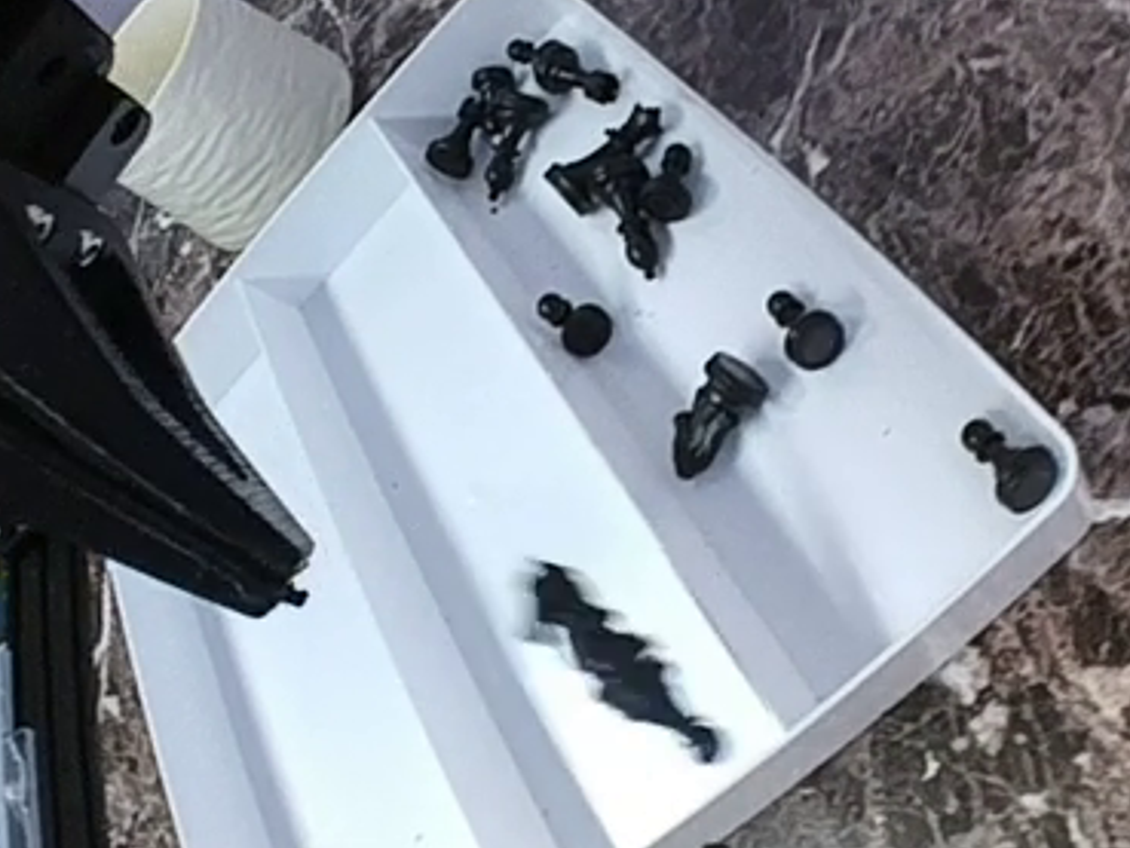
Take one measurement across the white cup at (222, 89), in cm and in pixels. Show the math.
Physical size ≈ 8.8 cm
Edge pixels: (152, 201), (267, 20)
Size in the image = √((267 - 152)² + (201 - 20)²) = 214 px
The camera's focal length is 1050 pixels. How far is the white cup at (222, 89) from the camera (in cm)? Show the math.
Distance from the camera = focal length · physical size / size in the image = 1050 · 8.8 / 214 = 43.2 cm
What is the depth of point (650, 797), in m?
0.24
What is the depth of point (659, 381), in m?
0.29
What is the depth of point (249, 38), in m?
0.40
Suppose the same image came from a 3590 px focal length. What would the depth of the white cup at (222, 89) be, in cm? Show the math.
Distance from the camera = focal length · physical size / size in the image = 3590 · 8.8 / 214 = 147.6 cm
